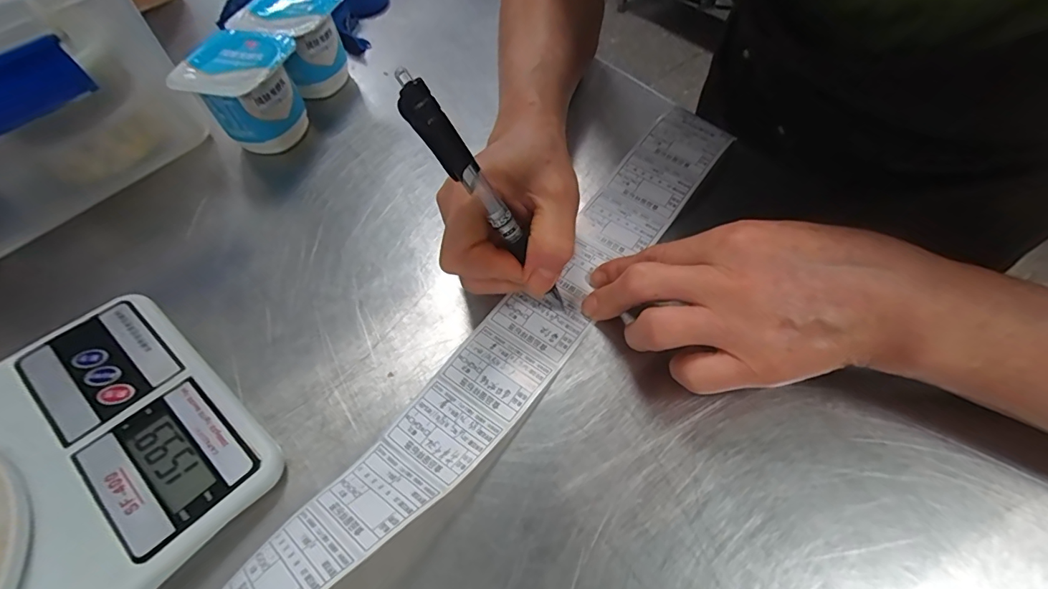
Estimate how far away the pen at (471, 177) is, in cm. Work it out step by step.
Edge pixels: (395, 70), (559, 309)
True size across the line of sight ≈ 13.9 cm
Size in the image = √((559 - 395)² + (309 - 70)²) = 290 px
Focal length ≈ 460 px
Depth = focal length × true size / size in the image = 460 × 13.9 / 290 = 22.0 cm
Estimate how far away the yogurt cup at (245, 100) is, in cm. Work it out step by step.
Edge pixels: (167, 86), (296, 87)
True size across the line of sight ≈ 9.5 cm
Size in the image = √((296 - 167)² + (87 - 86)²) = 129 px
Depth = focal length × true size / size in the image = 460 × 9.5 / 129 = 33.9 cm
